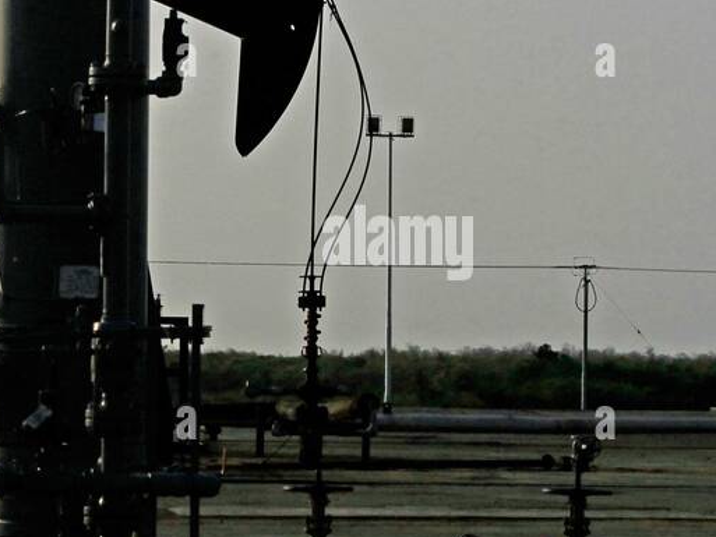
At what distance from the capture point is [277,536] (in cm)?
2009

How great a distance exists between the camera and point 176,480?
36.4 feet

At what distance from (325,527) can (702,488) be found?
1695 cm

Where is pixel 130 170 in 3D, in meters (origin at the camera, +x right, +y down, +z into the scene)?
(-1.18, -0.51, 12.27)

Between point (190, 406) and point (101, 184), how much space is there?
1482 millimetres

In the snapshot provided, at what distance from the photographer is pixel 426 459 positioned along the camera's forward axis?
115 feet

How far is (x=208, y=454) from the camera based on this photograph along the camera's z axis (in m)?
32.6

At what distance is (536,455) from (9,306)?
81.2 feet

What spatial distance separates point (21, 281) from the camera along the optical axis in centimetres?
1335

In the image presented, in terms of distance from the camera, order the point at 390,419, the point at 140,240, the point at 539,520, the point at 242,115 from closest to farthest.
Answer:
the point at 140,240
the point at 242,115
the point at 539,520
the point at 390,419

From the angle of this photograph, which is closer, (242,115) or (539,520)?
(242,115)

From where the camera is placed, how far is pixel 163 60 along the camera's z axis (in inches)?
480

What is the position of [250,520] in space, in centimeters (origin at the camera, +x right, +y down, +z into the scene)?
(-100, 236, 2194)

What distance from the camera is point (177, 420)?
12.7m

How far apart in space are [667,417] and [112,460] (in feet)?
150

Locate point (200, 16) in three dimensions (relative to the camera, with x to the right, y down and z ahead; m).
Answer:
(-1.10, -1.77, 16.52)

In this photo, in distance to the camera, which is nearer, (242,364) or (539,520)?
(539,520)

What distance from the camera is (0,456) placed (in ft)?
44.2

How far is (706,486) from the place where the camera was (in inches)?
1161

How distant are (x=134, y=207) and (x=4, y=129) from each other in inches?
54.9

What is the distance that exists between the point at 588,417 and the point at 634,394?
1769cm

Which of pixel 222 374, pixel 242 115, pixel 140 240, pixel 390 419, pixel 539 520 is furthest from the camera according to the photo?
pixel 222 374
